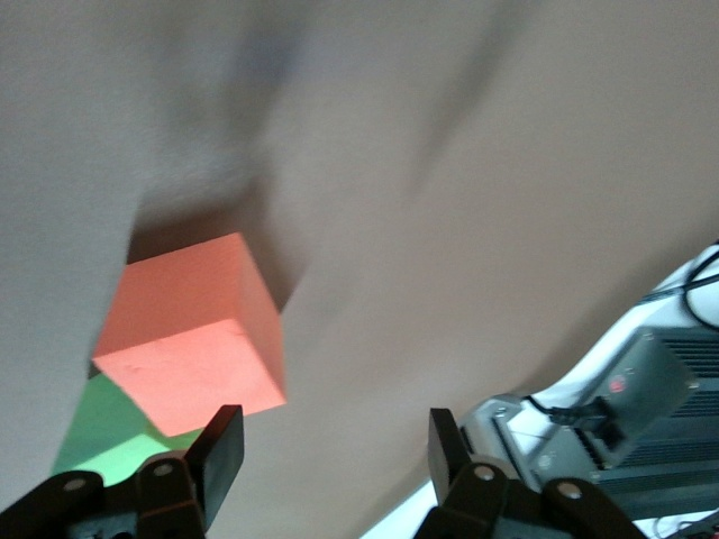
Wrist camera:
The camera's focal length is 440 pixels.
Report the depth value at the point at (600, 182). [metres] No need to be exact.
0.23 metres.
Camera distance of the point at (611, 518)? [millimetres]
94 millimetres.
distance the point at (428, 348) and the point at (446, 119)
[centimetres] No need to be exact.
15 centimetres.
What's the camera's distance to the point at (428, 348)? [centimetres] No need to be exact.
29 centimetres.
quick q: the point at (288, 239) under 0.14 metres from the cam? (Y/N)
N.
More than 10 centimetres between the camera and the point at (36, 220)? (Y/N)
Y.
